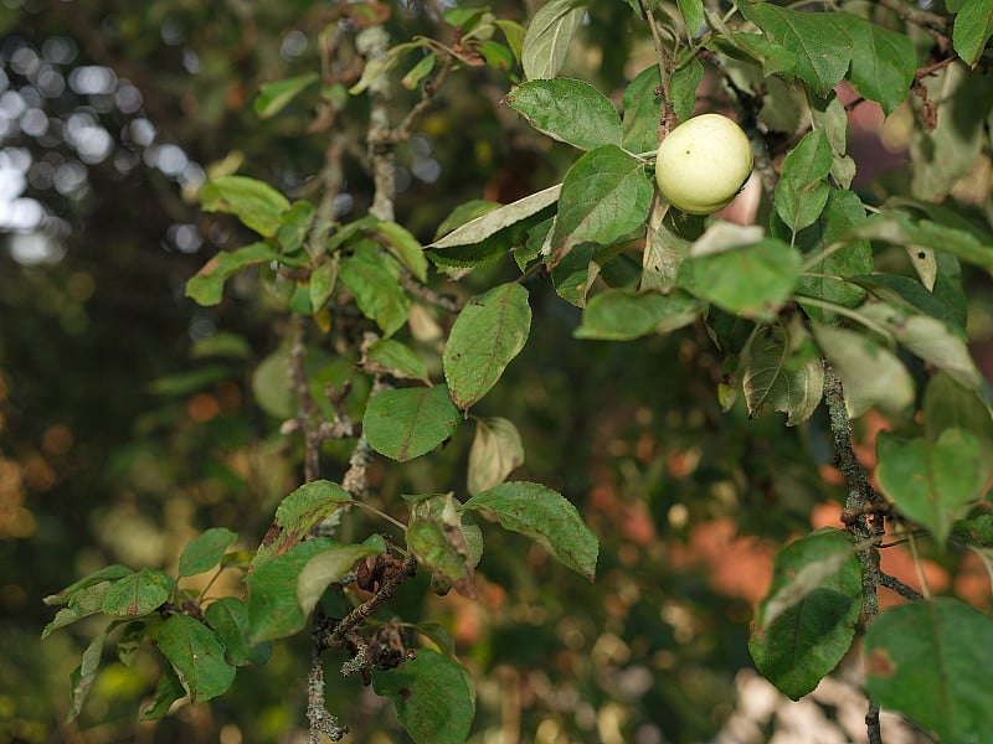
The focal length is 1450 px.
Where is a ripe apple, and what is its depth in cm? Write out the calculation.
Pixel: (703, 164)
Edges: (670, 203), (735, 124)
Size in the image = sqrt((735 - 670)^2 + (203 - 124)^2) = 102 px
Actual size ≈ 5.0 cm
Distance from the camera = focal length * actual size / size in the image = 1450 * 5.0 / 102 = 71.1 cm
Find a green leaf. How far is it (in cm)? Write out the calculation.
Pixel: (808, 611)
Edges: (783, 693), (834, 530)
Size in the image = sqrt((834 - 783)^2 + (693 - 530)^2) = 171 px
Actual size ≈ 8.7 cm
Distance from the camera = focal length * actual size / size in the image = 1450 * 8.7 / 171 = 73.8 cm
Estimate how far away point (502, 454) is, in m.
0.895
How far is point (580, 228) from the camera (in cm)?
70.9
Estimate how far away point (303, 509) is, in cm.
74.8
